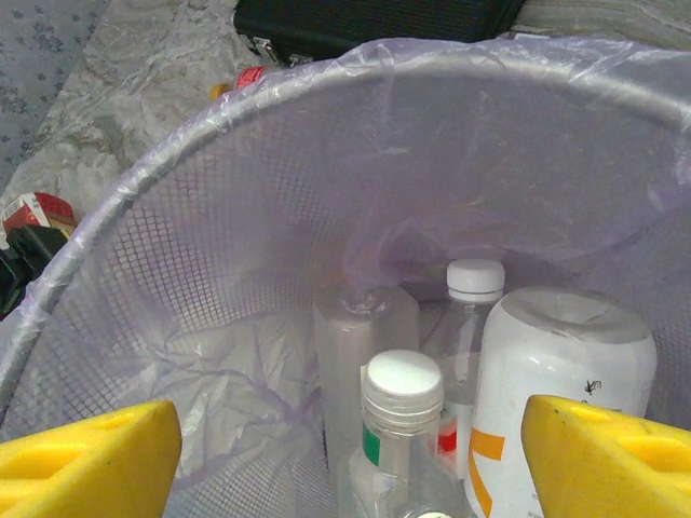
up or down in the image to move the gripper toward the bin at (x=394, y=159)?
Up.

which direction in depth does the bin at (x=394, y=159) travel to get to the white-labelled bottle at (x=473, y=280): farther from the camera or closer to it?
Farther.

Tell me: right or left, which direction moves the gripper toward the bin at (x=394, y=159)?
Right.

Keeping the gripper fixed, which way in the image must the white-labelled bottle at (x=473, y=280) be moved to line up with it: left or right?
Left.

